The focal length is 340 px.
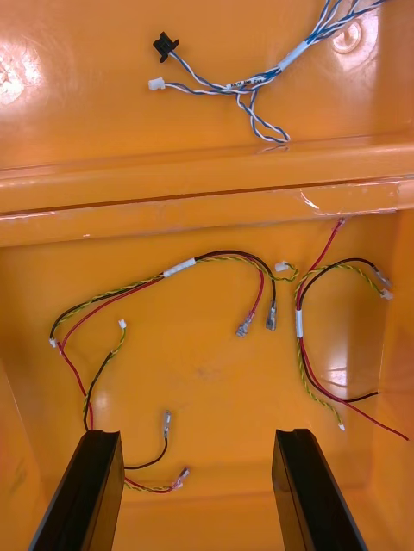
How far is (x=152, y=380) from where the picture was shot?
0.893 ft

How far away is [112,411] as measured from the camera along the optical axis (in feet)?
0.923

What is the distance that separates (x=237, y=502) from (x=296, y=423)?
0.100 meters

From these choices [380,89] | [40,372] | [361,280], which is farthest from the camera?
[40,372]

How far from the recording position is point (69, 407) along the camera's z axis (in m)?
0.279

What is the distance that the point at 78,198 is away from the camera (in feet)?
0.531

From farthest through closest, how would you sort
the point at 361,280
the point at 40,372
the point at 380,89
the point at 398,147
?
the point at 40,372
the point at 361,280
the point at 380,89
the point at 398,147

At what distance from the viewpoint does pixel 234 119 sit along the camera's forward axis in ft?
0.683

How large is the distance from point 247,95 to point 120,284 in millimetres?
149

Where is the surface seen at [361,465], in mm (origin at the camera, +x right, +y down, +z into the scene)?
(148, 173, 306)

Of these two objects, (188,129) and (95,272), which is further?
(95,272)

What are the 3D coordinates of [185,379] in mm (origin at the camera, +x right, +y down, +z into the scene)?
(-12, 83, 272)

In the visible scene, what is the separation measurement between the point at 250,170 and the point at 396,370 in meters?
0.201

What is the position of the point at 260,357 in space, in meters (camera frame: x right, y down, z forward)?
(0.048, 0.065, 0.266)

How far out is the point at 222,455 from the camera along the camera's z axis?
0.299m

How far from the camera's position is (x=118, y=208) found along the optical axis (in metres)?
0.163

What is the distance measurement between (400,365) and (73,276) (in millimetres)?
248

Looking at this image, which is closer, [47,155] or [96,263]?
[47,155]

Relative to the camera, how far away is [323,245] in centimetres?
23.7

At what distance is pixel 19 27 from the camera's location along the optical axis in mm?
189

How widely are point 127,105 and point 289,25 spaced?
0.340 feet

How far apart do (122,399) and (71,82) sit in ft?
0.754
